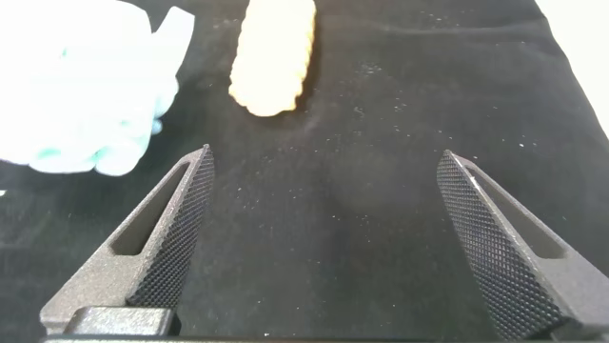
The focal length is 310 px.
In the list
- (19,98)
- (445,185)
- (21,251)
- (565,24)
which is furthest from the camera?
(565,24)

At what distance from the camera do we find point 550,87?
26.5 centimetres

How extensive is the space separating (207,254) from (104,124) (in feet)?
0.343

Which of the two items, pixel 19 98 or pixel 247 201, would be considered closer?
pixel 19 98

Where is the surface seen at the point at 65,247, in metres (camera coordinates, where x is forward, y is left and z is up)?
(0.215, 0.167, -0.051)

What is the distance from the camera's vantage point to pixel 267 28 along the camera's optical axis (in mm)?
276

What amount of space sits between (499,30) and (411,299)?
278 millimetres

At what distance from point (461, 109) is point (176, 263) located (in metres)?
0.251

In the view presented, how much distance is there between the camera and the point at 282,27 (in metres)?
0.278

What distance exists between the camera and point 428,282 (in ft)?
0.636

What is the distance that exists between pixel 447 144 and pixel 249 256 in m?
0.173

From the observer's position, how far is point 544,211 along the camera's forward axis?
21.1 cm

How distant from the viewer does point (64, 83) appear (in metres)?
0.172

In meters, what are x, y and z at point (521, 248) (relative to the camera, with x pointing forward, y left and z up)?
(0.083, -0.059, -0.020)

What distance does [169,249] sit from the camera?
0.097 metres

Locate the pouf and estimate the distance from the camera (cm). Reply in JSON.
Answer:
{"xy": [85, 81], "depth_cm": 17.8}

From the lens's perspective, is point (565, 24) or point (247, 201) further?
point (565, 24)

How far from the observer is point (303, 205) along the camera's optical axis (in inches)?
8.90
